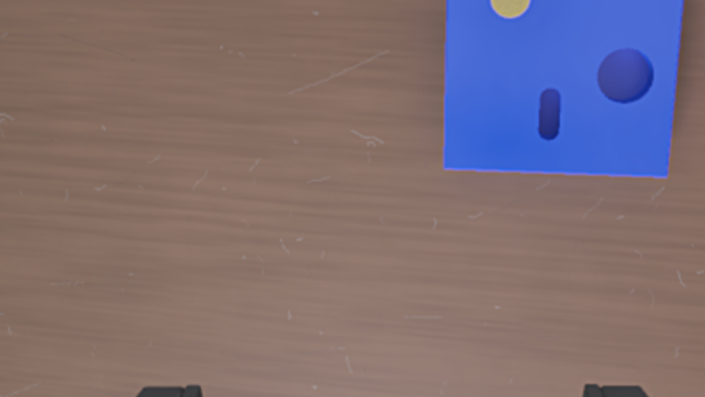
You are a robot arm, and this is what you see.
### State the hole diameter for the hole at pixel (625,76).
~19 millimetres

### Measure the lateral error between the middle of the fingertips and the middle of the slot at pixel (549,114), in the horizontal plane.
~44 millimetres

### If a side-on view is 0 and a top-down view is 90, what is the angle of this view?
~70°

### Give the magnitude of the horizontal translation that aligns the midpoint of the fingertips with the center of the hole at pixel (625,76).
~72 millimetres

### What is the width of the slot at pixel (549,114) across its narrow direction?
~7 millimetres

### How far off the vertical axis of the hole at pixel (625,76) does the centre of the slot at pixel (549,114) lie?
~28 millimetres

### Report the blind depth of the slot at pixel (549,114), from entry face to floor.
~10 millimetres

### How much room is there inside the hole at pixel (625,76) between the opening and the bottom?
~10 millimetres

